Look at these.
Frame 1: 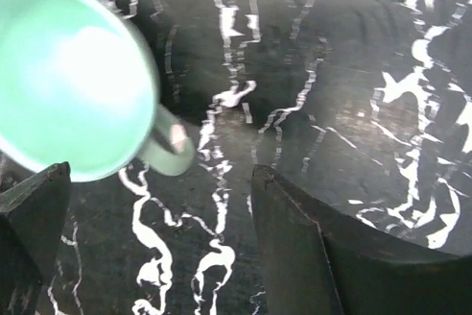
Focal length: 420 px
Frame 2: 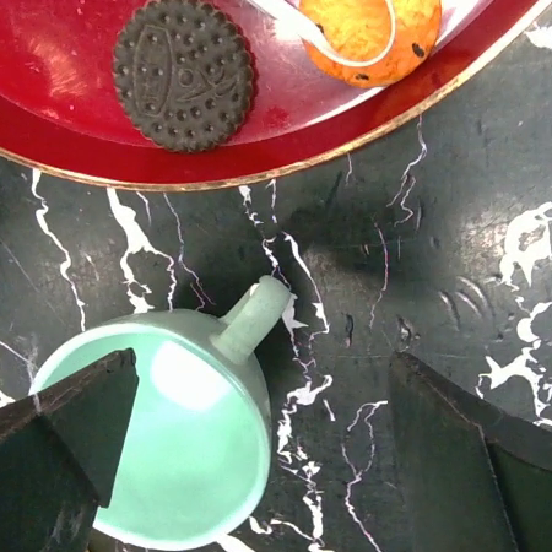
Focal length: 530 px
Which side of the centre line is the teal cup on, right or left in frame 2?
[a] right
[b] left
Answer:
[b] left
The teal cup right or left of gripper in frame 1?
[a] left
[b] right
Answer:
[a] left
